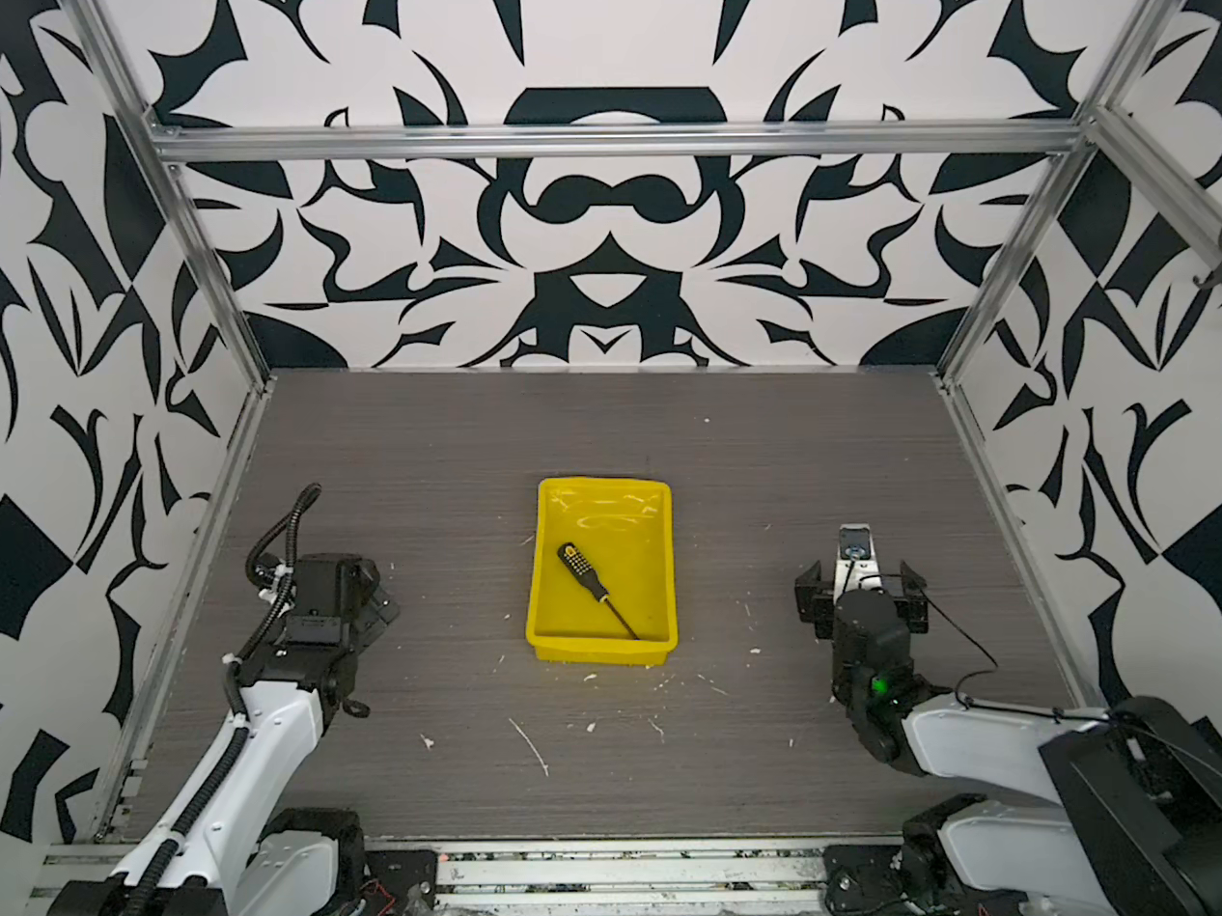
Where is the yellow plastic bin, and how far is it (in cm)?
(602, 590), 95.8 cm
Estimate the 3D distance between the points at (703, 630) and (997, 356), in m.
0.668
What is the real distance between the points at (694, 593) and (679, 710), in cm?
16.1
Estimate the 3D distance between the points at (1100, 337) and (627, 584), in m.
0.682
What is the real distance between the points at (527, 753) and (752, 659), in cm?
30.0
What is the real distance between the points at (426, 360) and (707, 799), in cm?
81.2
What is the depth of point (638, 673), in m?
0.909
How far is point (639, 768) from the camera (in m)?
0.831
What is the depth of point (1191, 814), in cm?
46.5
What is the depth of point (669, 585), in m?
0.903
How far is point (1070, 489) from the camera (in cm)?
99.2
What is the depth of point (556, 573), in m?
0.992
